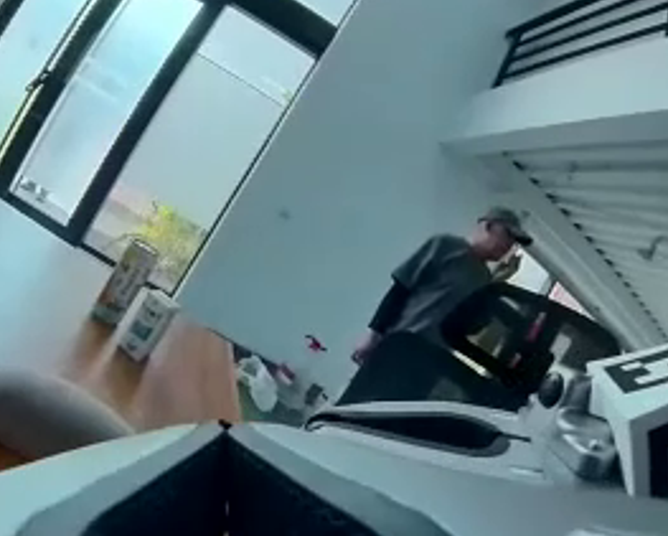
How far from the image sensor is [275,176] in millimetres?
2559

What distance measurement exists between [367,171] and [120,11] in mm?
2269

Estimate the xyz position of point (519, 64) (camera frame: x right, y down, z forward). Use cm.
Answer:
(152.8, -154.1, 279.7)

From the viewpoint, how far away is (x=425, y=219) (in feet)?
9.800

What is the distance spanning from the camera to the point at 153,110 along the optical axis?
2475 millimetres

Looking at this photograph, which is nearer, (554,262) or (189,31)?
(189,31)

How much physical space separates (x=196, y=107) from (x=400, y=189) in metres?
1.642

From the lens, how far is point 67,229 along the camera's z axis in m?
2.410

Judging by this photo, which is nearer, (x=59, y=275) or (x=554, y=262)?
(x=59, y=275)

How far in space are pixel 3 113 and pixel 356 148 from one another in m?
2.765

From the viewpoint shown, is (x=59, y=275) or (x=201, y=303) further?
(x=201, y=303)

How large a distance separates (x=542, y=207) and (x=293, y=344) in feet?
7.681

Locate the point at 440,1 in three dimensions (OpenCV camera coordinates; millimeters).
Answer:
(949, -2068, 2712)

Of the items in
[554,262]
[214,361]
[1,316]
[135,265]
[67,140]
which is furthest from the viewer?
[554,262]

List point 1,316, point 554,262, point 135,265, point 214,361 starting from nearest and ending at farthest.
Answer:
point 1,316
point 135,265
point 214,361
point 554,262

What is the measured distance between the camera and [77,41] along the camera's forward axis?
2.174 meters

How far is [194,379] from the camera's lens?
560 millimetres

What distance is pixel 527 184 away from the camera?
10.239 ft

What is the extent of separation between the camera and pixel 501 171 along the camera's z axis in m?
3.050

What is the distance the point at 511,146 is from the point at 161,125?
8.211ft

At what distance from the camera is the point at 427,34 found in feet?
8.945

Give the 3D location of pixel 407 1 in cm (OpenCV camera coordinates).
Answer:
(66.2, -200.9, 262.7)

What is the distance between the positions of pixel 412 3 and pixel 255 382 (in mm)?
3024
